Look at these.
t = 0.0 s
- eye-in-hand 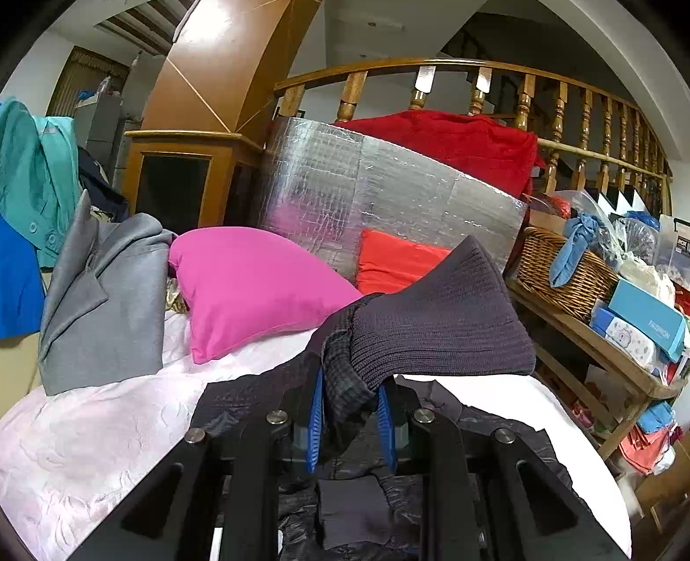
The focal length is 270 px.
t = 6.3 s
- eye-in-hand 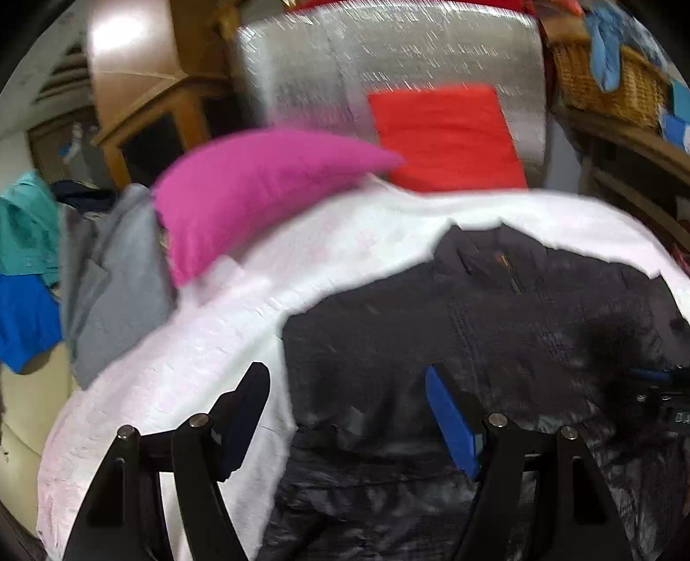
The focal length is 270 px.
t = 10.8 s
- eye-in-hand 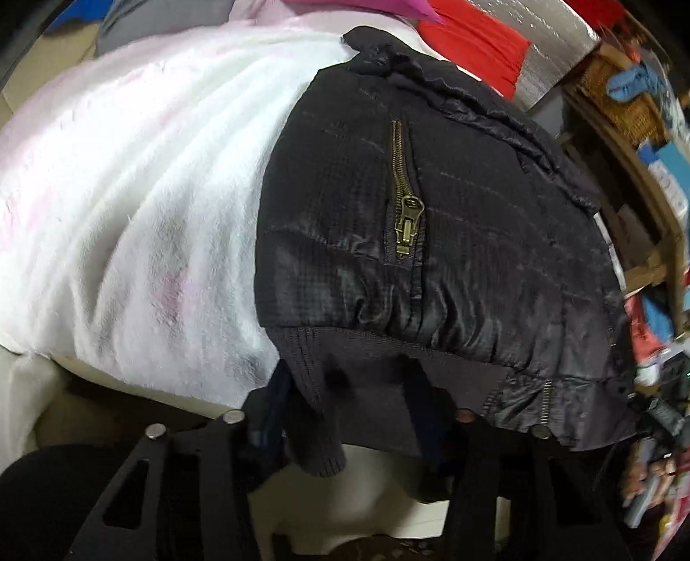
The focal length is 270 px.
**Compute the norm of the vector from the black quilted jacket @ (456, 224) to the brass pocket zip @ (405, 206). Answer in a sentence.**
I'd say 3.2 cm.

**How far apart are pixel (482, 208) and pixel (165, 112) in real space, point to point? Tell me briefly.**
Straight line: 23.5 cm.

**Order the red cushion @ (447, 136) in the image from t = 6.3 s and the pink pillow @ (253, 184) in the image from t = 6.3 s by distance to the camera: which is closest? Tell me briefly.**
the pink pillow

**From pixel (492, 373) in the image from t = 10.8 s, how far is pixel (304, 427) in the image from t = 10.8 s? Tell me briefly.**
Straight line: 11.3 cm.

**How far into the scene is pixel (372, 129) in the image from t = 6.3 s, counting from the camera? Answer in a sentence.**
It's 75.4 cm away.

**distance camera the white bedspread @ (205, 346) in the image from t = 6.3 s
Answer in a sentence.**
The depth is 31.3 cm.

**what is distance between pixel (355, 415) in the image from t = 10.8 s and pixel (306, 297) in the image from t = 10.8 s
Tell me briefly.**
Approximately 5.9 cm.

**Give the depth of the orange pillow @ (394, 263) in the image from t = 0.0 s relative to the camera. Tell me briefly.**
93.1 cm from the camera.

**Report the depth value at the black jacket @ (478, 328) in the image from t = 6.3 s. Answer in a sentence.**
The depth is 23.0 cm.

